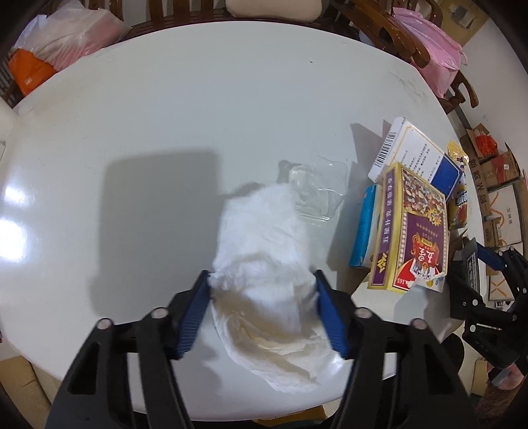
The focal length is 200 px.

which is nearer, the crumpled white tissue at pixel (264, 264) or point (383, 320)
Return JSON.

{"result": "point (383, 320)"}

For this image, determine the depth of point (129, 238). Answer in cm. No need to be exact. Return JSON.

{"result_cm": 12}

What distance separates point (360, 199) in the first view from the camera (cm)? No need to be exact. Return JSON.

{"result_cm": 15}

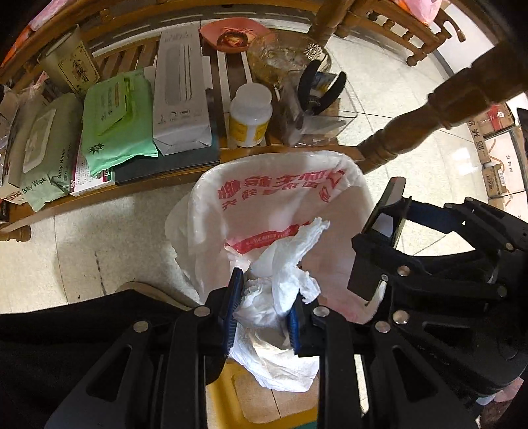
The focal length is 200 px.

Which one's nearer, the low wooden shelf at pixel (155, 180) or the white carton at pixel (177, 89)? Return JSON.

{"result": "white carton"}

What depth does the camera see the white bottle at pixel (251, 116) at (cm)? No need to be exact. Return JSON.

{"result_cm": 20}

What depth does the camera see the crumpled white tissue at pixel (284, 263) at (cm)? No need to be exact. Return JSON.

{"result_cm": 9}

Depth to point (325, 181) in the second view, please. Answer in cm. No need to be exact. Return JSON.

{"result_cm": 28}

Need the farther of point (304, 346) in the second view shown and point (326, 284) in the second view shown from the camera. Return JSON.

{"result": "point (326, 284) in the second view shown"}

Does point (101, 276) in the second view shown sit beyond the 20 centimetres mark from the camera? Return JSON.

{"result": true}

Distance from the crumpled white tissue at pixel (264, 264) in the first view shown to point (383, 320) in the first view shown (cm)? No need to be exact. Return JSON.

{"result_cm": 6}

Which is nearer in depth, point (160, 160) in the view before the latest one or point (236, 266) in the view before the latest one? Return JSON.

{"result": "point (236, 266) in the view before the latest one"}

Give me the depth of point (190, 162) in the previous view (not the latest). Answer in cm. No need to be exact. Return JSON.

{"result_cm": 14}

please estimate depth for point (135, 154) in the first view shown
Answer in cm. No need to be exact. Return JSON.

{"result_cm": 13}

